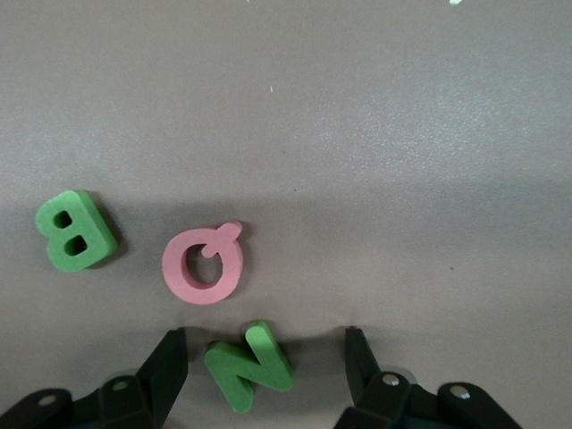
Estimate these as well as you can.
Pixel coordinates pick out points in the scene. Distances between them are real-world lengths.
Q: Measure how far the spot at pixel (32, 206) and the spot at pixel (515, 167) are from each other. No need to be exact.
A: 206 mm
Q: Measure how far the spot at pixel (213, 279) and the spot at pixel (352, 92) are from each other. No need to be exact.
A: 98 mm
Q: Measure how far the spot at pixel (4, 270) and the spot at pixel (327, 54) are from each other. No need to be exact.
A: 168 mm
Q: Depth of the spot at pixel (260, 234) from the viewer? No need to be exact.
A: 148 mm
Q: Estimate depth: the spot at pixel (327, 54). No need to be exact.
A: 141 mm
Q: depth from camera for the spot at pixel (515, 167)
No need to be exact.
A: 144 mm
